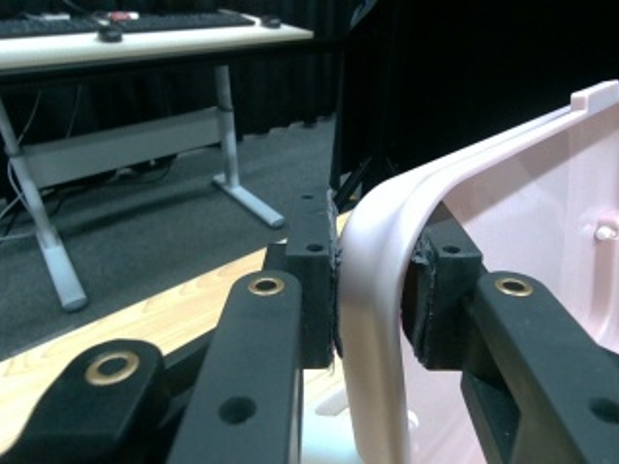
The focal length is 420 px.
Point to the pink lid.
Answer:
(544, 221)

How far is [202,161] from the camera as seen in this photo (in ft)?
7.364

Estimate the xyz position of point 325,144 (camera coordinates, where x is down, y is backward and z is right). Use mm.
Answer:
(-509, -2433, 98)

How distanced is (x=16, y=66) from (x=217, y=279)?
27.79 inches

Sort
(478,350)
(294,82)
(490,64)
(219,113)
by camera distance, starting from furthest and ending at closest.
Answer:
(294,82), (219,113), (490,64), (478,350)

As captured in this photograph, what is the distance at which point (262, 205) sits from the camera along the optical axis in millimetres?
1805

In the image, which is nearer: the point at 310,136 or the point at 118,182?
the point at 118,182

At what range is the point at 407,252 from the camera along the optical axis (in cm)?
9.0

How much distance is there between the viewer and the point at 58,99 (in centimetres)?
168.9

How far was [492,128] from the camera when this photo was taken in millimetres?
1162

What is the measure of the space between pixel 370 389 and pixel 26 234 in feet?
6.399

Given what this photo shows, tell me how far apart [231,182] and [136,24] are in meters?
0.754

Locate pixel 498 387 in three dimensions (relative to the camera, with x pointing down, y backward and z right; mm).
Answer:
(29, -77, 35)

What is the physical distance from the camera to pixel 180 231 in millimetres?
1711

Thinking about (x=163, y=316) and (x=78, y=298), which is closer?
(x=163, y=316)

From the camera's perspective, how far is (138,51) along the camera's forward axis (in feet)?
3.327

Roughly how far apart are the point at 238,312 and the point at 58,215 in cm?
200.9

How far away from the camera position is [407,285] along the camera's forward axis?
0.095m
